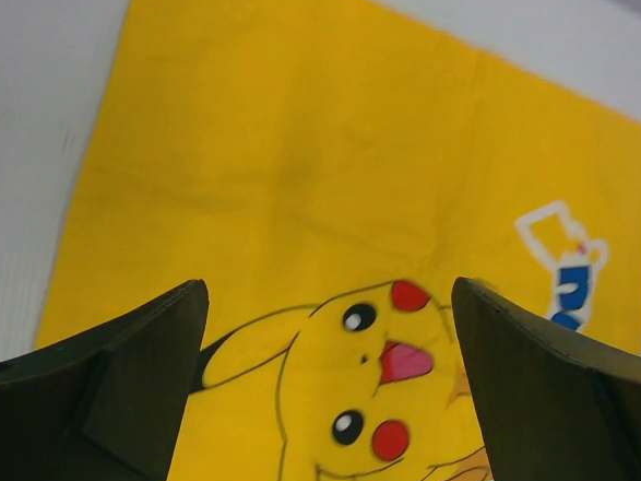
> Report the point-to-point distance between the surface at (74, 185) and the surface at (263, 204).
12.0 centimeters
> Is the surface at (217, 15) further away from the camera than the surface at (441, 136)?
Nope
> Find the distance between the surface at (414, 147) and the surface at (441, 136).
2.8 centimeters
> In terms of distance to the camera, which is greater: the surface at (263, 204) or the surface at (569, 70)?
The surface at (569, 70)
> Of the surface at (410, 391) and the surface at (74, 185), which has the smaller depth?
The surface at (74, 185)
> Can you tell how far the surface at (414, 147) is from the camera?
34.5 centimeters
